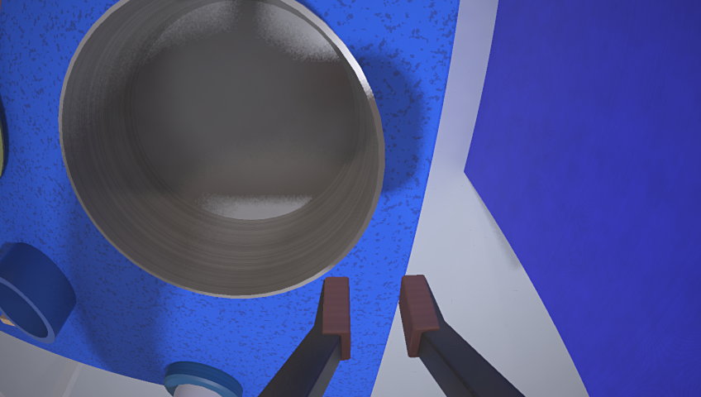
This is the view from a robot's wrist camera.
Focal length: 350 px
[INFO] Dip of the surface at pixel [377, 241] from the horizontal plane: 0°
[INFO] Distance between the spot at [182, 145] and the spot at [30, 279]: 21 cm
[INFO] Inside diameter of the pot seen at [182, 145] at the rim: 14 cm
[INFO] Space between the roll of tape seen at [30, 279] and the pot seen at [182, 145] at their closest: 17 cm
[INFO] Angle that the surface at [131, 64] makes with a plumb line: 10°
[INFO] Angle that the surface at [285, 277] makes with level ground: 88°
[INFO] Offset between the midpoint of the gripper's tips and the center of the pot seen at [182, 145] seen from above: 7 cm
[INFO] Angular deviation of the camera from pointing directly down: 31°
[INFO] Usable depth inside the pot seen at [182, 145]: 6 cm
